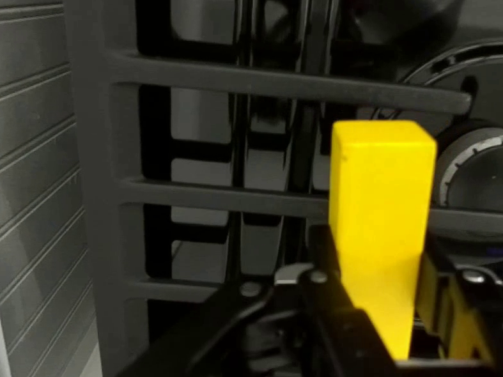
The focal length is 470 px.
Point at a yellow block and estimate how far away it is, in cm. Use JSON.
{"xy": [382, 160], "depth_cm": 14.0}
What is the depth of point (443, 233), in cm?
21.7
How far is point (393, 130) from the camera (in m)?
0.150
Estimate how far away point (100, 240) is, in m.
0.201
